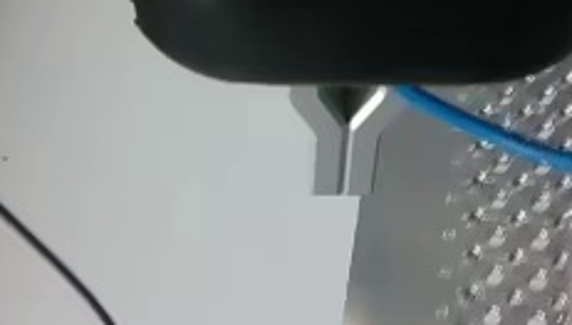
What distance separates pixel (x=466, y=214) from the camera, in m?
0.384m
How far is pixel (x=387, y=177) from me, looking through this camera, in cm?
40.7cm
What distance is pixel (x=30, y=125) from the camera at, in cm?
52.7cm
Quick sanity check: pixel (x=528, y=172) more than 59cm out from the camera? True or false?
False
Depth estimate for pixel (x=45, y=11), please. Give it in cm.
57.0cm
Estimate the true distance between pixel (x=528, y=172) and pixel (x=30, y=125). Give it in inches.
13.2in
